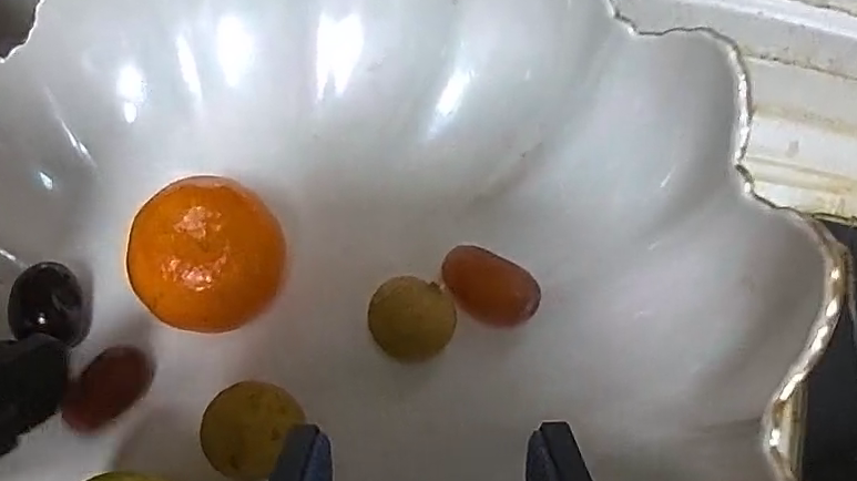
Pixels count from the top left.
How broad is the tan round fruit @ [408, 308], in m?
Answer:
It's about 0.023 metres across.
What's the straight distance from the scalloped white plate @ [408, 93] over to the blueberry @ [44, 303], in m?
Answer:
The distance is about 0.138 metres.
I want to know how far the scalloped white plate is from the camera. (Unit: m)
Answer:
Roughly 0.229 metres.
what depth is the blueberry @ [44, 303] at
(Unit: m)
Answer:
About 0.189 metres.
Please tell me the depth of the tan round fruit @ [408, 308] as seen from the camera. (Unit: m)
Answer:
Depth: 0.179 metres.
